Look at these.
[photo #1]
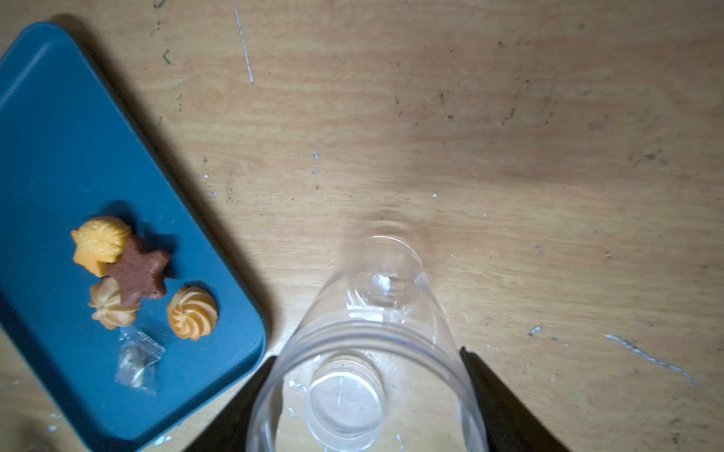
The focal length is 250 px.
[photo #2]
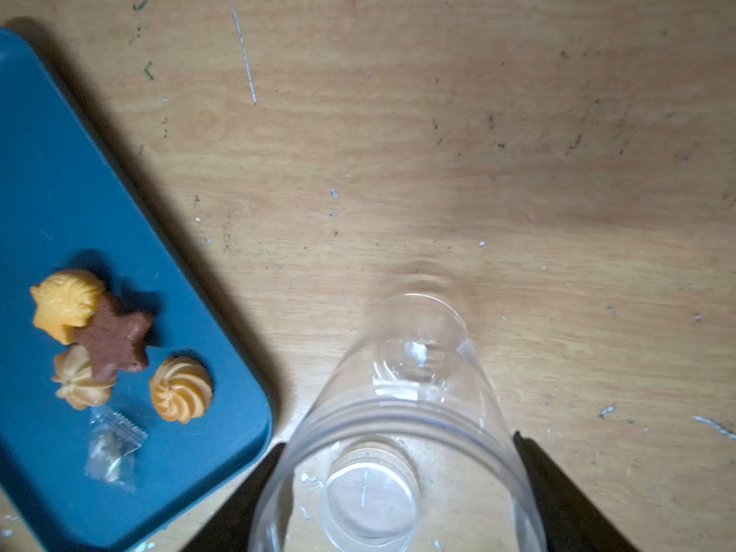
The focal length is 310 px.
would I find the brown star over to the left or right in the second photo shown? left
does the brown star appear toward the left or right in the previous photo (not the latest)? left
